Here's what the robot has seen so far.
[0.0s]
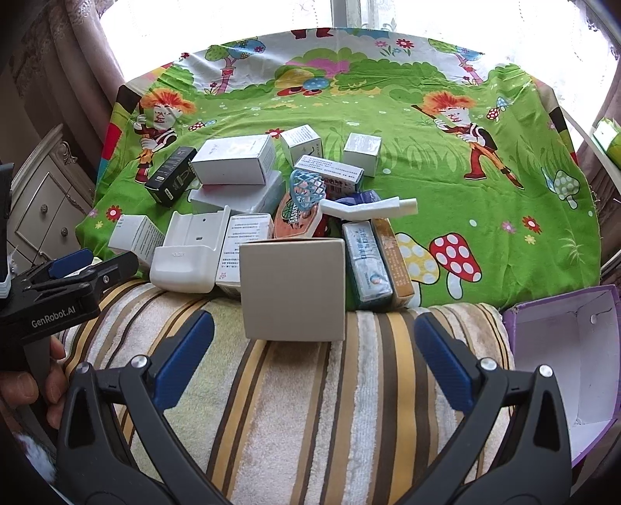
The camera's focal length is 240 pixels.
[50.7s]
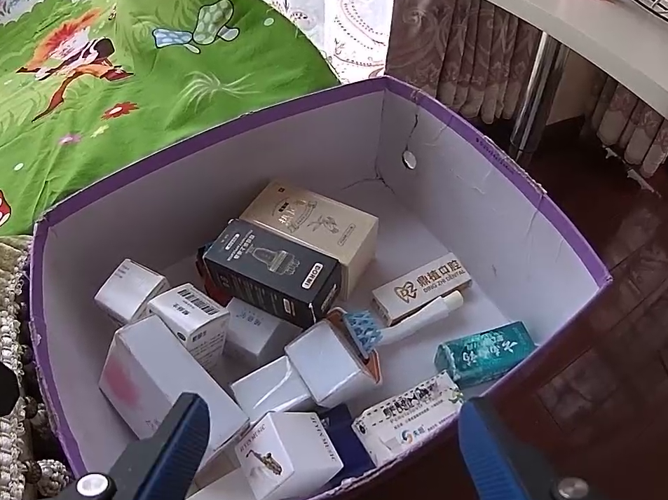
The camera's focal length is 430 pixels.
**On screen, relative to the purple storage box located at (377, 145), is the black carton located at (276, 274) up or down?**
down

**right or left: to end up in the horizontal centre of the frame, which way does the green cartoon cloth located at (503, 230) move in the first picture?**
left

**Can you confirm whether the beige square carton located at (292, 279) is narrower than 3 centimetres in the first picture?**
No.

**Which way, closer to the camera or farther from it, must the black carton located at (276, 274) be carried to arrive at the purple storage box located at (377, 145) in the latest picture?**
farther

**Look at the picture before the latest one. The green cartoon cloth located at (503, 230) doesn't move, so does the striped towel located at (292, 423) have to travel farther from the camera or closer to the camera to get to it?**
farther

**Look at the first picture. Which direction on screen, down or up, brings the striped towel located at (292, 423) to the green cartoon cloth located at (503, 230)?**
up

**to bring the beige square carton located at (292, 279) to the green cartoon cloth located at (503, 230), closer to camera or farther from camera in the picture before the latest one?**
farther

